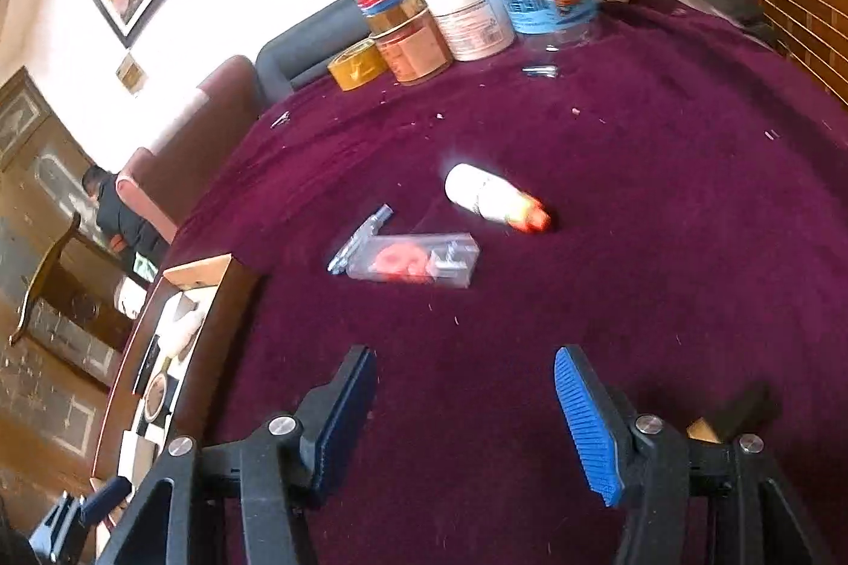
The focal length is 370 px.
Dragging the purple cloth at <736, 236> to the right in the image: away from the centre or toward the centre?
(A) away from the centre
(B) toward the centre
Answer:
A
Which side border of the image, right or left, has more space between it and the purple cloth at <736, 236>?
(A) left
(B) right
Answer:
A
